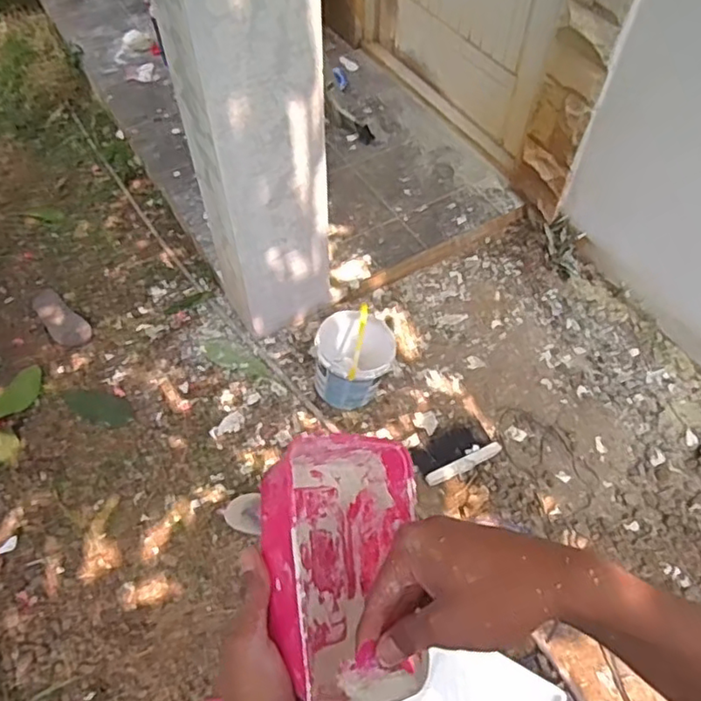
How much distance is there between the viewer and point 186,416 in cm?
158.2

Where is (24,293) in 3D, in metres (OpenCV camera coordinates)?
(-0.970, -0.169, 1.806)

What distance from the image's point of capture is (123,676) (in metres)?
1.242

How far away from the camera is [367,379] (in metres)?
1.491

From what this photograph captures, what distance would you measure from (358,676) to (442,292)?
1580mm

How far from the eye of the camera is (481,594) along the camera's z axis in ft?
1.091

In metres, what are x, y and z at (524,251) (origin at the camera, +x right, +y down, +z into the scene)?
(0.549, -0.312, 1.915)

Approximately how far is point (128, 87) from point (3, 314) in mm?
1005

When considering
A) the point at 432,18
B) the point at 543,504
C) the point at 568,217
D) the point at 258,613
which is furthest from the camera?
the point at 432,18

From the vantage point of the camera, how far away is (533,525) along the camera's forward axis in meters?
1.454

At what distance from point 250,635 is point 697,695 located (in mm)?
252

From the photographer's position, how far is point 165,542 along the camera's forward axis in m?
1.401

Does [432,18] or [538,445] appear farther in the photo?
[432,18]

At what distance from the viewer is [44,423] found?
157.0 centimetres

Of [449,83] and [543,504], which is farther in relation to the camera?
[449,83]

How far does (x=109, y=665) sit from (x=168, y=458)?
465 mm

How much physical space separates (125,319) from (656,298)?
153.7 centimetres

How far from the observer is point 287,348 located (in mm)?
1707

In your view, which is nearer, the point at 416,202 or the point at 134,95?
the point at 416,202

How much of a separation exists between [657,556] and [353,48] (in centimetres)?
206.5

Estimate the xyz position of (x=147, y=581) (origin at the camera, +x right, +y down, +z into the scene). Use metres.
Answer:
(-0.456, 0.519, 1.353)

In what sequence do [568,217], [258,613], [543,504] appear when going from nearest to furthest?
[258,613], [543,504], [568,217]

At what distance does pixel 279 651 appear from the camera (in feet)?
1.236
